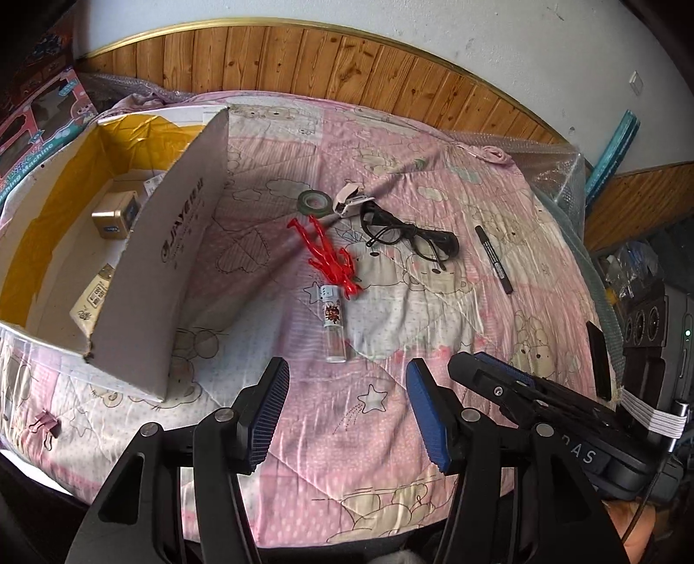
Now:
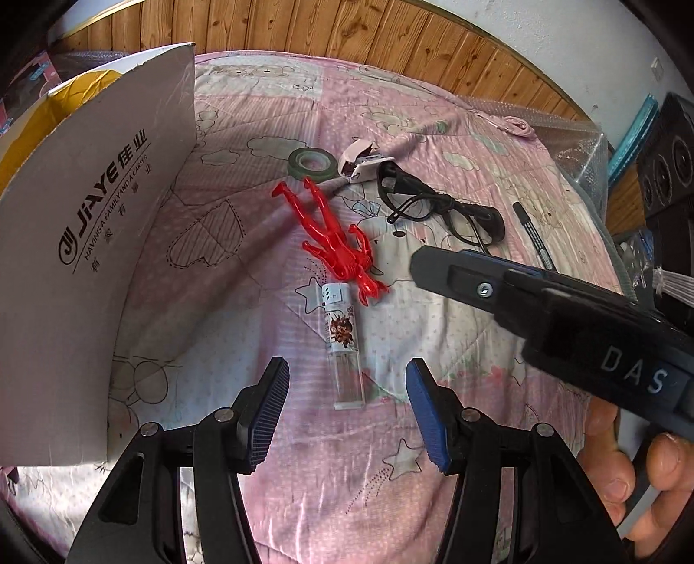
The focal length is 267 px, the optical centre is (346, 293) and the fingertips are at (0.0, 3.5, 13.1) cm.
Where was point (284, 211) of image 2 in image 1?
[296, 238]
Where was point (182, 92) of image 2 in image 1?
[222, 147]
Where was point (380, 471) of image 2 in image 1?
[356, 405]
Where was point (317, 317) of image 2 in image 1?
[317, 306]
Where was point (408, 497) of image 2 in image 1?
[376, 428]
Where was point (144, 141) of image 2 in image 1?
[202, 185]
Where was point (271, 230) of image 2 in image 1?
[288, 251]
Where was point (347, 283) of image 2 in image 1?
[336, 286]
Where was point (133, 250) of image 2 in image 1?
[191, 260]
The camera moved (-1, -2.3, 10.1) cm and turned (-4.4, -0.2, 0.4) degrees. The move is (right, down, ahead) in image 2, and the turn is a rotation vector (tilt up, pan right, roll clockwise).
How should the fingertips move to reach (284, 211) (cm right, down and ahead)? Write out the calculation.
Same point in image 1: (296, 238)
Lens distortion: small
Without the rotation = (296, 238) rotated by (4.4, 0.2, -0.4) degrees = (296, 217)
Disparity in x = 296 - 284 = 12 px
Pixels from centre = 296 - 346 = -50 px
Depth = (focal length * move right - pixels from centre * move ahead) / disparity = (267 * (-1) - (-50) * 10.1) / 12 = (-267 - (-505)) / 12 = 238 / 12 = 19.8 cm
Right of the camera ~ -4.8 cm
Down from the camera ~ -6.4 cm
Offset = (right, down, depth) - fingertips = (-4.8, -6.4, 19.8) - (0.0, 3.5, 13.1) = (-4.8, -9.9, 6.7) cm
Between the fingers? no
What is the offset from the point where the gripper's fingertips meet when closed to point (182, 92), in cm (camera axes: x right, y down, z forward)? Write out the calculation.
Same point in image 1: (222, 147)
Lens distortion: too large to triangulate
Depth ~ 14.7 cm
Right of the camera ~ -14.1 cm
Down from the camera ~ -17.4 cm
Offset = (right, down, depth) - fingertips = (-14.1, -17.4, 14.7) - (0.0, 3.5, 13.1) = (-14.1, -20.9, 1.6) cm
Between the fingers? no
